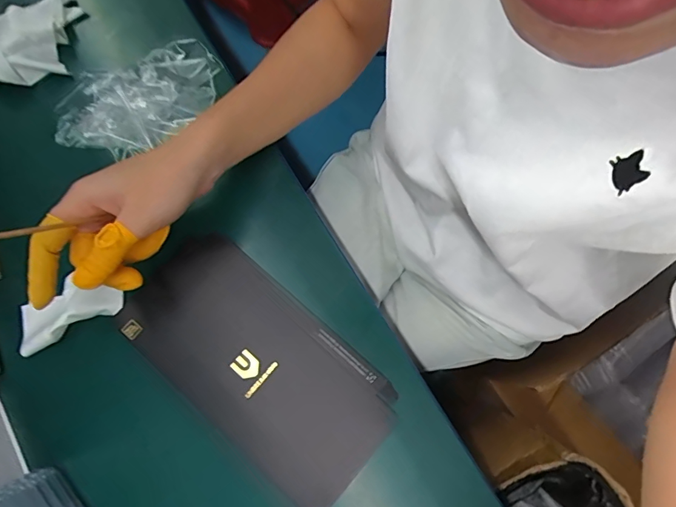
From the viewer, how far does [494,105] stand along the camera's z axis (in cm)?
30.4

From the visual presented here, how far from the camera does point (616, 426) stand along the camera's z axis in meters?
0.849

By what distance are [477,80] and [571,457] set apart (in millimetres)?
445

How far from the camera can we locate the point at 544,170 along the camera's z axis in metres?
0.285

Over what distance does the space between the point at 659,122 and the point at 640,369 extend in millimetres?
853

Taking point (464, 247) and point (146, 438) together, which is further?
point (464, 247)

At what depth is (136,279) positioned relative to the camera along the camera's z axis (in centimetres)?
31.5

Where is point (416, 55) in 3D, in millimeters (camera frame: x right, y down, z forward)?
(58, -145, 323)

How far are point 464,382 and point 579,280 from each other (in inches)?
15.27

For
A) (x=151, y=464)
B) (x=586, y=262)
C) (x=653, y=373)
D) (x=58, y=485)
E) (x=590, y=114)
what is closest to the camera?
(x=590, y=114)

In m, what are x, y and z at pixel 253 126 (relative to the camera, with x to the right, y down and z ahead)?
(-0.069, -0.104, 0.361)

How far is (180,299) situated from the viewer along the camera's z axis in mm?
389

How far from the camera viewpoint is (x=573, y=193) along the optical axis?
270 millimetres

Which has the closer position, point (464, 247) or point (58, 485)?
point (58, 485)

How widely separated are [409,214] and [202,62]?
0.872 feet

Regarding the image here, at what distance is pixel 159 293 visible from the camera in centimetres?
37.9

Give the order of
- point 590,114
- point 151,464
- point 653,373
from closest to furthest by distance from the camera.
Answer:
point 590,114 → point 151,464 → point 653,373

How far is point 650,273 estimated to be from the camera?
45.0 centimetres

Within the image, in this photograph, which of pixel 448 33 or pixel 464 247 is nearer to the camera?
pixel 448 33

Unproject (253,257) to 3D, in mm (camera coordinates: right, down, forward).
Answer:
(-74, 3, 383)

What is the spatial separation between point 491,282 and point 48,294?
0.406 metres

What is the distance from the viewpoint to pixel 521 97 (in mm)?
282

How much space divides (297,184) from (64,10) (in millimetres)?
292
